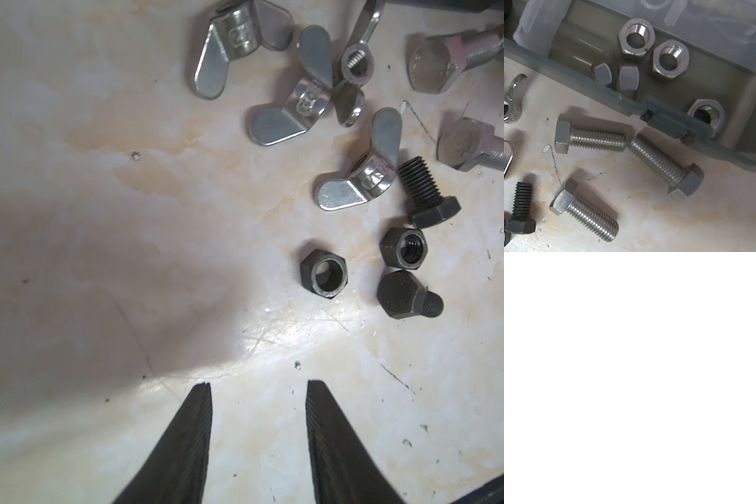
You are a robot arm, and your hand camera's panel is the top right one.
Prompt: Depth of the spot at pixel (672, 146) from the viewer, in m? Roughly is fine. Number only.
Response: 0.19

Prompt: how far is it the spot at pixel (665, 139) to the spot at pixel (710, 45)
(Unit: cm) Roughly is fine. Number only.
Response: 7

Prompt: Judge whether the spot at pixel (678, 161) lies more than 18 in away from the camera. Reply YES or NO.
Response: NO

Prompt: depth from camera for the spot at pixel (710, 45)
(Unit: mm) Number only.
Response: 183

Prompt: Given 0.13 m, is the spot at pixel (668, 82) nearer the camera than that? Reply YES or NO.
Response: NO

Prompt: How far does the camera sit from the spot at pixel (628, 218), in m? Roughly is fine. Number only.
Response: 0.18

